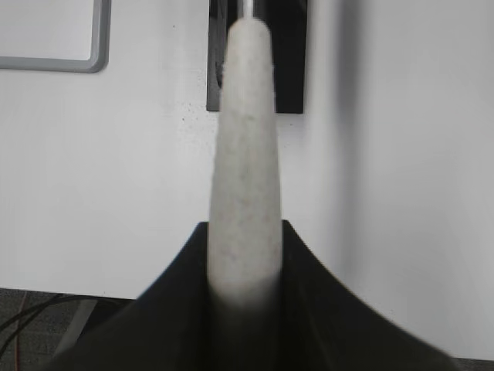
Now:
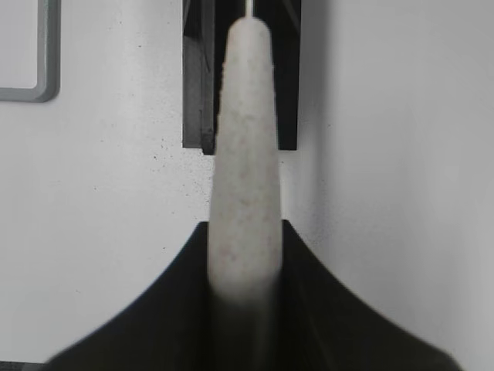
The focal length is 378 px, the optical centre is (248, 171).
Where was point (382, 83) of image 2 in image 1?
[380, 56]
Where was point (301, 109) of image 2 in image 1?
[308, 78]
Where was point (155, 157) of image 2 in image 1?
[183, 119]
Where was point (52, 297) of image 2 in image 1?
[94, 237]
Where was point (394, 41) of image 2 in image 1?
[392, 19]
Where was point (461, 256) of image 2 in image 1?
[454, 212]
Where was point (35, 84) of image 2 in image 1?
[89, 56]
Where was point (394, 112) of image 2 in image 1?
[391, 81]
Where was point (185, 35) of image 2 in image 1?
[210, 16]
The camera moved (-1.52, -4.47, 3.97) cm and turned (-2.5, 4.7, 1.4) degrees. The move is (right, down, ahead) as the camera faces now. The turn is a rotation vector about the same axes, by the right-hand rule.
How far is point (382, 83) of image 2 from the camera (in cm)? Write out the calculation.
Match in image 1: (380, 56)
Lens distortion: small
Corrected for the turn = (380, 56) rotated by (2.5, -4.7, -1.4) degrees = (345, 38)
Parallax in y = 38 - 83 = -45 px
Pixels from centre = 38 - 171 = -133 px
Depth = (focal length * move down - pixels from centre * move ahead) / parallax = (378 * (-4.47) - (-133) * 3.97) / (-45) = (-1689.66 - (-528.01)) / (-45) = -1161.65 / (-45) = 25.8 cm
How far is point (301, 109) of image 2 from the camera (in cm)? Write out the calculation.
Match in image 1: (308, 78)
Lens distortion: small
Corrected for the turn = (308, 78) rotated by (2.5, -4.7, -1.4) degrees = (275, 60)
Parallax in y = 60 - 109 = -49 px
Pixels from centre = 60 - 171 = -111 px
Depth = (focal length * move down - pixels from centre * move ahead) / parallax = (378 * (-4.47) - (-111) * 3.97) / (-49) = (-1689.66 - (-440.67)) / (-49) = -1248.99 / (-49) = 25.5 cm
